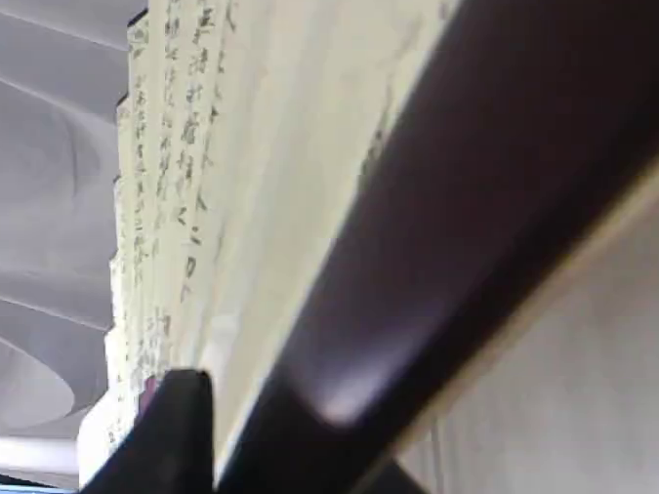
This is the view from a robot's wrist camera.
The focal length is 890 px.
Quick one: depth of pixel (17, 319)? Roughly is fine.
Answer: I'd estimate 233 cm.
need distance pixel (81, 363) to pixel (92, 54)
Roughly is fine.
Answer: Roughly 131 cm.
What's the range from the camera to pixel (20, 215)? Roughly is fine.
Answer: Pixel (20, 215) sits about 190 cm away.
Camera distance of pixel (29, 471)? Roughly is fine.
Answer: Close to 64 cm.
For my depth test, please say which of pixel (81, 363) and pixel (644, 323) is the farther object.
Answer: Probably pixel (81, 363).
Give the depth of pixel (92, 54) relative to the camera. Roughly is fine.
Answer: It's roughly 143 cm from the lens.
